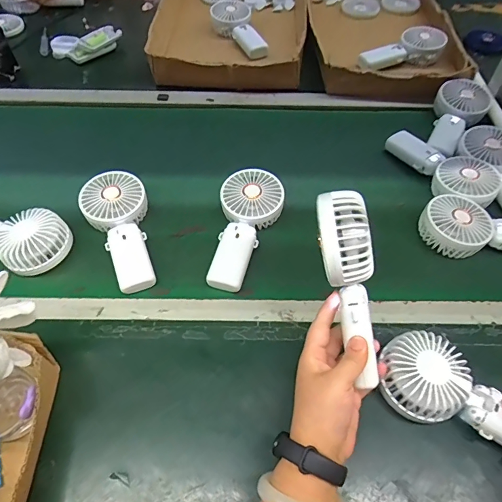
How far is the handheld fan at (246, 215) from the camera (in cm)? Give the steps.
Opposite edges: (255, 168), (235, 293)
Real size ≈ 17.1 cm
Apparent size = √((255 − 235)² + (293 − 168)²) = 127 px
Focal length ≈ 390 px
Distance from the camera = focal length × real size / apparent size = 390 × 17.1 / 127 = 52.5 cm
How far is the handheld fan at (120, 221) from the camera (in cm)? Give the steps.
Opposite edges: (98, 174), (154, 285)
Real size ≈ 16.7 cm
Apparent size = √((154 − 98)² + (285 − 174)²) = 124 px
Distance from the camera = focal length × real size / apparent size = 390 × 16.7 / 124 = 52.5 cm
